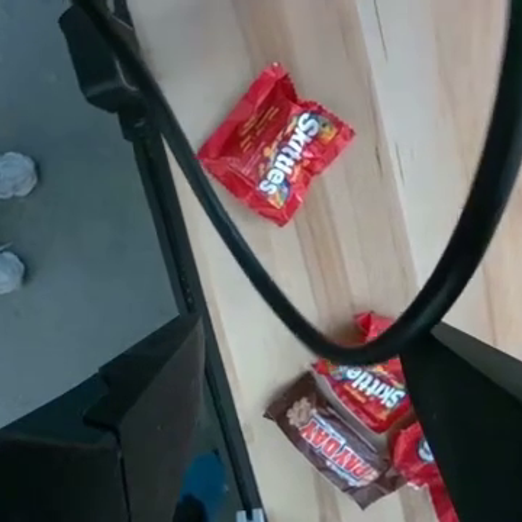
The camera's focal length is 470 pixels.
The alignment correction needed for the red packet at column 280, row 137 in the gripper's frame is 0.5 cm left and 2.4 cm up.
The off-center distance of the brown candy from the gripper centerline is 4.4 cm right.
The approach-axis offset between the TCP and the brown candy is 14.4 cm.
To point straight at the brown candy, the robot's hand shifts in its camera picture down.
